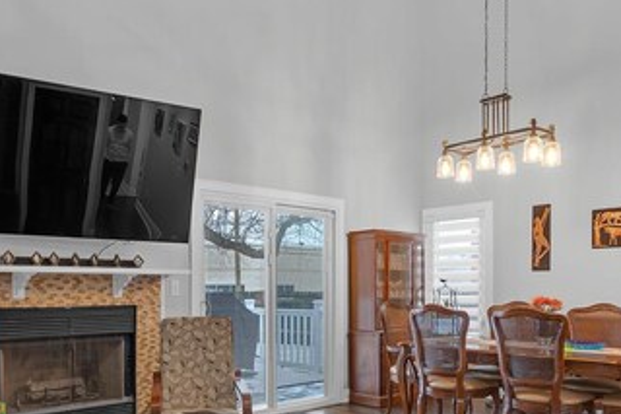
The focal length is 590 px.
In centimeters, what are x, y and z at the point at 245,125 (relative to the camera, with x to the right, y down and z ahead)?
(-60, -70, 537)

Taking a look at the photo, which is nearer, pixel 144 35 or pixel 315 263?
pixel 144 35

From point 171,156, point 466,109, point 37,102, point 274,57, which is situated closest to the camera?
point 37,102

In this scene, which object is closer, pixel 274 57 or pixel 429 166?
pixel 274 57

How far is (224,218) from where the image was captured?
5.19 metres

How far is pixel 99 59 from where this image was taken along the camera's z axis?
14.5ft

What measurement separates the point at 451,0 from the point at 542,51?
1271mm

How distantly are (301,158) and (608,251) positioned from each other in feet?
9.40

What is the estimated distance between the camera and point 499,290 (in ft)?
20.7

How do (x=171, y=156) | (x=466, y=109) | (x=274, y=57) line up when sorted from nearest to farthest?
1. (x=171, y=156)
2. (x=274, y=57)
3. (x=466, y=109)

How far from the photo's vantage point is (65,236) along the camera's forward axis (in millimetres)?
3871

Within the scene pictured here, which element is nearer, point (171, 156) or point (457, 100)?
point (171, 156)

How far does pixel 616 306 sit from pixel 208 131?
12.2 ft

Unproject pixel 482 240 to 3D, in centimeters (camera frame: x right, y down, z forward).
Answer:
(175, 38, 651)

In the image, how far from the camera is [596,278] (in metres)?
5.72

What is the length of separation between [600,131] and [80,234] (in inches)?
185

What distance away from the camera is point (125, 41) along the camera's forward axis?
4.60m

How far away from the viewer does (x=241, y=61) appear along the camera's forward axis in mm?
5421

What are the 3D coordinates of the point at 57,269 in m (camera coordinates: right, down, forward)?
(-1.68, 0.41, 3.73)

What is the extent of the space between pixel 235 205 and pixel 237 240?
1.02 ft

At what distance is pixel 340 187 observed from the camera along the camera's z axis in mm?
6172

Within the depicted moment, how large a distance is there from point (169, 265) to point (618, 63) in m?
4.38

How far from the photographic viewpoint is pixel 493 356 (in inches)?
181
